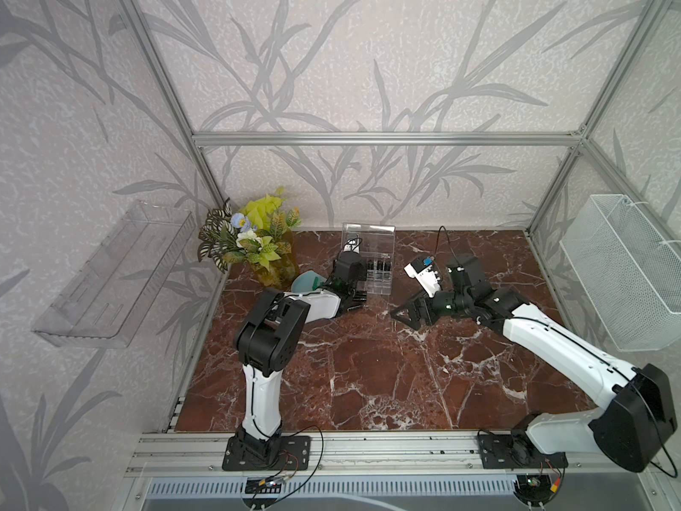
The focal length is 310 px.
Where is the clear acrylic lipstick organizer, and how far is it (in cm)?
(377, 249), 117.4 cm
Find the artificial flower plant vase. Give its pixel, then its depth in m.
(258, 233), 0.905 m
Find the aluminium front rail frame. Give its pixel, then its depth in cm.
(399, 472), 73.7 cm
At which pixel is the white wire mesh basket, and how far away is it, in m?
(655, 306), 0.604 m
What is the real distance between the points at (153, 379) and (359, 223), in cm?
81.0
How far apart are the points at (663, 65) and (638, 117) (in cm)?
11.2
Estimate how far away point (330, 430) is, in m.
0.787
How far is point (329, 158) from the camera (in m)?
1.039
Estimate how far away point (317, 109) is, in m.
0.918
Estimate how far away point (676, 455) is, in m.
0.696
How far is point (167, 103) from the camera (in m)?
0.858
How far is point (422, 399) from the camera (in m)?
0.834
